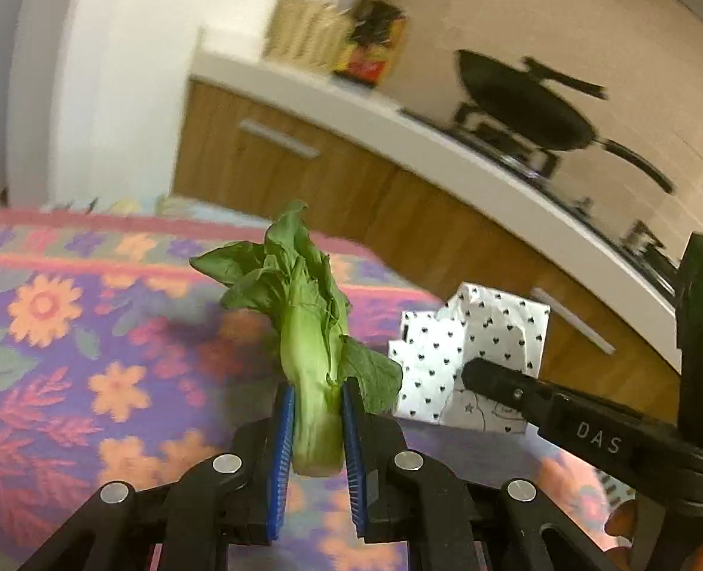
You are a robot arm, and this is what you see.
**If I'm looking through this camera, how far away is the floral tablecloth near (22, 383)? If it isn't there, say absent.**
about 4.7 inches

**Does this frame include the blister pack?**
no

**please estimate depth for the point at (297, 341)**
about 5.0 inches

